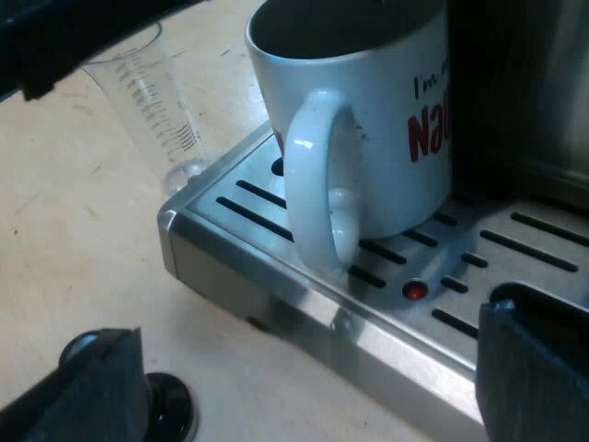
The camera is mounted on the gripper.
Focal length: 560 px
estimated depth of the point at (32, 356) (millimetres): 334
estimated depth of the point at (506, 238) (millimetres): 248
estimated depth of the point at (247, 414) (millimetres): 278
